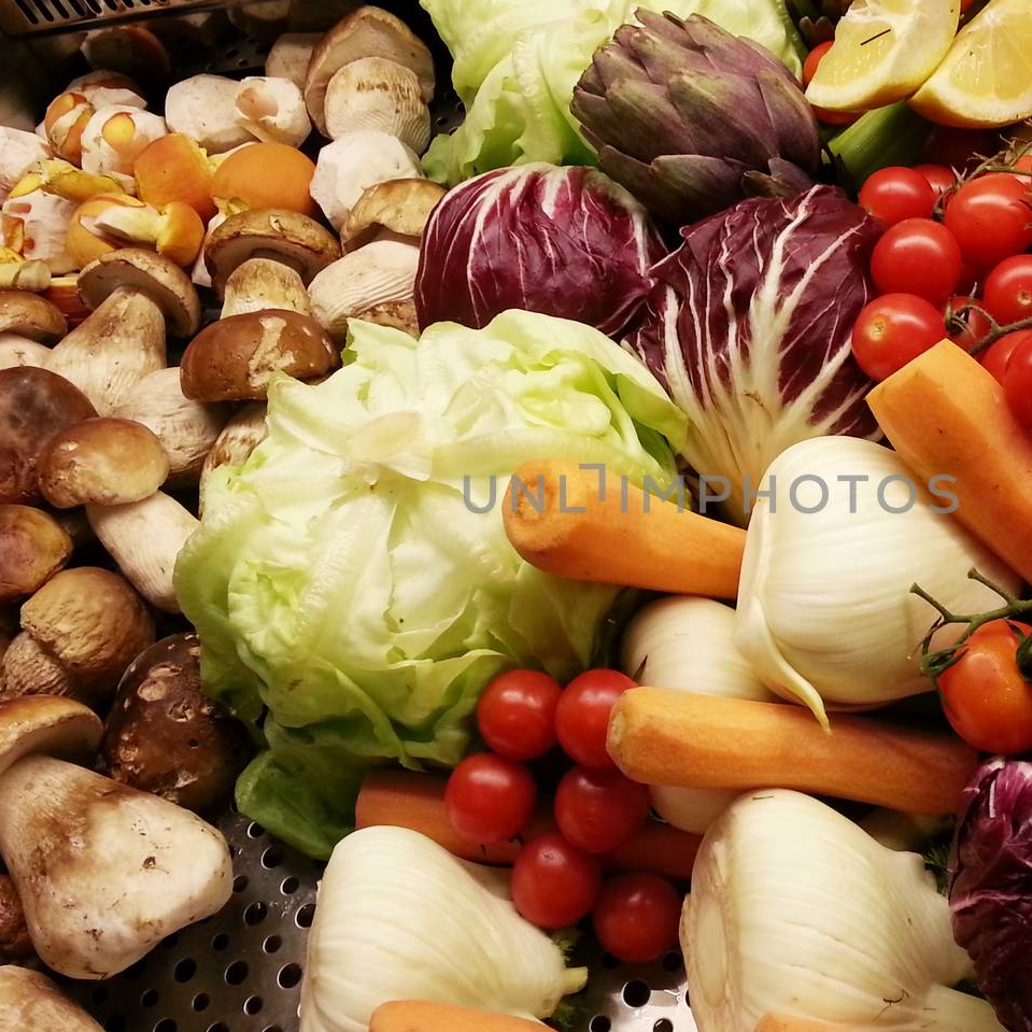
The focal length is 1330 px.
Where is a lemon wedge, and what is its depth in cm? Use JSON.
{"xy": [892, 19], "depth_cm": 51.5}
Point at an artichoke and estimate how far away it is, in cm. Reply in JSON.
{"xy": [695, 117], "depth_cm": 51.6}
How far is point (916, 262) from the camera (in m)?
0.460
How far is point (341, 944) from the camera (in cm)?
41.2
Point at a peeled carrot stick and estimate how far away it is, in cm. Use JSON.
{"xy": [785, 752], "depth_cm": 42.6}
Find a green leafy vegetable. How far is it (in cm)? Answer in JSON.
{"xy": [403, 548], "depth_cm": 45.9}
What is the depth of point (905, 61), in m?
0.510
